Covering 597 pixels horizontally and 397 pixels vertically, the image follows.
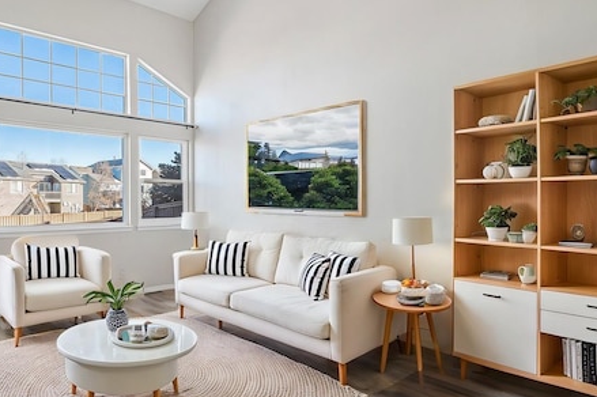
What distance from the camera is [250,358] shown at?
3195mm

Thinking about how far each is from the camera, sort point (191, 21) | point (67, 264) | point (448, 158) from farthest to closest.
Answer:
point (191, 21), point (67, 264), point (448, 158)

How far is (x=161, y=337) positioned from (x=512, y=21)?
3.14 meters

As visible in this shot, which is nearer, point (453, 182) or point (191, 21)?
point (453, 182)

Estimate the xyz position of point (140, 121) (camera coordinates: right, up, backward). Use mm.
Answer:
(-1997, 966, -5250)

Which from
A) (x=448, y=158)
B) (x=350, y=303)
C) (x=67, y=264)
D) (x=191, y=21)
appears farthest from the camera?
(x=191, y=21)

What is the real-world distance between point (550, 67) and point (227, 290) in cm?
278

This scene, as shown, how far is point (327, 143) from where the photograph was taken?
4.18 meters

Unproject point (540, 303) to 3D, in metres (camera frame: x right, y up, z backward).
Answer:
(1.42, -0.63, -2.65)

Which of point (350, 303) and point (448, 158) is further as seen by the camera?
point (448, 158)

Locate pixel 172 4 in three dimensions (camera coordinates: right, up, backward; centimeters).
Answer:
(-164, 249, -540)

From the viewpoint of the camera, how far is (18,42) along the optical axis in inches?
171

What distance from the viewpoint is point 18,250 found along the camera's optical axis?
3.75 meters

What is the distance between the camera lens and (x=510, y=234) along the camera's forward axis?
9.54 ft

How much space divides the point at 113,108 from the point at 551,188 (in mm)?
4599

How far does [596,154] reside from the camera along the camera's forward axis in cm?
262

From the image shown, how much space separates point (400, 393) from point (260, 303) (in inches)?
45.5

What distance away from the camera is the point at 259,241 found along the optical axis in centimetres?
430

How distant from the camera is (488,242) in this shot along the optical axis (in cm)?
292

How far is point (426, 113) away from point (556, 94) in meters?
0.89

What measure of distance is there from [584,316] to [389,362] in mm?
1292

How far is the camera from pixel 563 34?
292cm
